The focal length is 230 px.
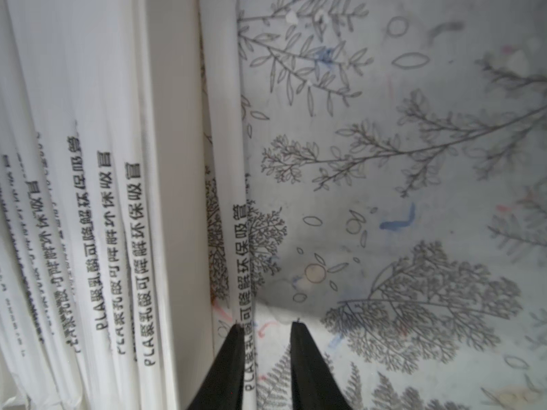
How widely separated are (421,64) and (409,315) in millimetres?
90

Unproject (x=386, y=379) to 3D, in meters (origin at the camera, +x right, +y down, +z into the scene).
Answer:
(0.052, 0.075, 0.108)

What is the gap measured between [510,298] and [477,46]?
0.086 m

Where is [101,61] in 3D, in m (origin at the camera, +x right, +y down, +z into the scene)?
(-0.063, -0.049, 0.082)

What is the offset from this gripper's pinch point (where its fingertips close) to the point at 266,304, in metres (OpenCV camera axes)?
(-0.001, -0.006, 0.014)

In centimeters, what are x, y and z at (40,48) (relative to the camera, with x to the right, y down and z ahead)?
(-9.3, -5.9, 8.9)

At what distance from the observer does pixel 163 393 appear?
114mm

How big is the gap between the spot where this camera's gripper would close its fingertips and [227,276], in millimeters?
31

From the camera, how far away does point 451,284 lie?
0.307 feet

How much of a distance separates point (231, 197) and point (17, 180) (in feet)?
0.341

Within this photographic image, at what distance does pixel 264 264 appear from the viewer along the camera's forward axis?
105 mm

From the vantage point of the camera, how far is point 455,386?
0.103 metres

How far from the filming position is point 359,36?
8.0 cm

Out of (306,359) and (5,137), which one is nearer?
(306,359)

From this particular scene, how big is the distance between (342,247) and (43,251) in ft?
0.474

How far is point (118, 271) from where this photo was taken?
0.103 metres

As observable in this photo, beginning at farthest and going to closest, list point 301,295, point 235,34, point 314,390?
point 301,295 → point 235,34 → point 314,390

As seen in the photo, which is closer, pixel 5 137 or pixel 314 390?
pixel 314 390

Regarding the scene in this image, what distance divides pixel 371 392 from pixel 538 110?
0.403ft

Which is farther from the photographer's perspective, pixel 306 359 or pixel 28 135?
pixel 28 135

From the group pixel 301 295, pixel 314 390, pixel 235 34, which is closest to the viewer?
pixel 314 390

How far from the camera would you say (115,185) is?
3.65 inches

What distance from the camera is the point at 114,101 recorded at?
3.29 inches

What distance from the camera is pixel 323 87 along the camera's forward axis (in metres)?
0.085

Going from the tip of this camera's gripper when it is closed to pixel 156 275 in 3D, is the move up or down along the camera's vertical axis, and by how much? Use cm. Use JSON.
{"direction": "up", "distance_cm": 2.1}

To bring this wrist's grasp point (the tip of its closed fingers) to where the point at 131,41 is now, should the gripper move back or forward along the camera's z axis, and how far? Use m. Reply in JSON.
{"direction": "back", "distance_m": 0.019}

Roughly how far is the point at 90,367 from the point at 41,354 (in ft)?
0.103
